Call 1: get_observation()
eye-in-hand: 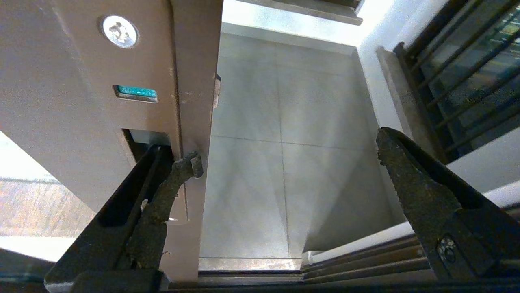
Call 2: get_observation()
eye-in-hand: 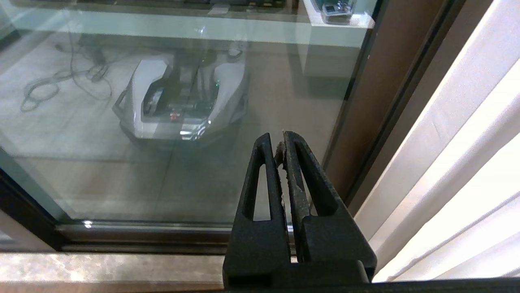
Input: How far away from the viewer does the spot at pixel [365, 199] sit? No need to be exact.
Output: 0.76 m
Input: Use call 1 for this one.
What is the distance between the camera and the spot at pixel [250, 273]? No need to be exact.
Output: 1.08 m
